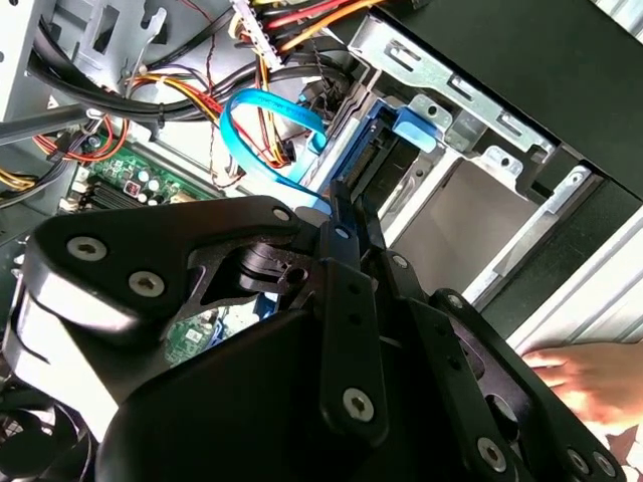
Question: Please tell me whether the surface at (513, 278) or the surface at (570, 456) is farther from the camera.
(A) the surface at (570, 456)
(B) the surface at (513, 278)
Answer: B

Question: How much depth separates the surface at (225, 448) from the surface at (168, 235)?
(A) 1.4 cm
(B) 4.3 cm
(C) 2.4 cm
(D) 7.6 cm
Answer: C

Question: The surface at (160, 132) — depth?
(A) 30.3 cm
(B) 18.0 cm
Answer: A

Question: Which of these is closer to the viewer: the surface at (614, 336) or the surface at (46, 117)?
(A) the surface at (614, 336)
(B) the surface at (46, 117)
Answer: B

